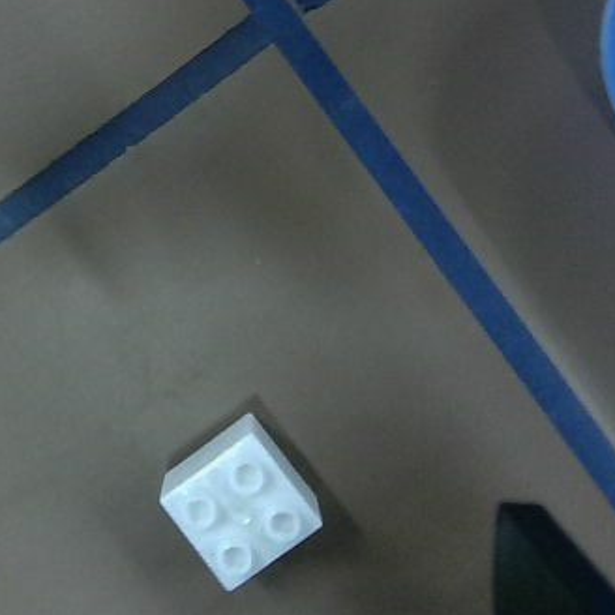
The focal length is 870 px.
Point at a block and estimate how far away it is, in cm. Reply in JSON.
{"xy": [242, 499], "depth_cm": 23.0}
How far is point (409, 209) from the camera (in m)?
0.235
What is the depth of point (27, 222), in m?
0.241
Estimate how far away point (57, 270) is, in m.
0.241
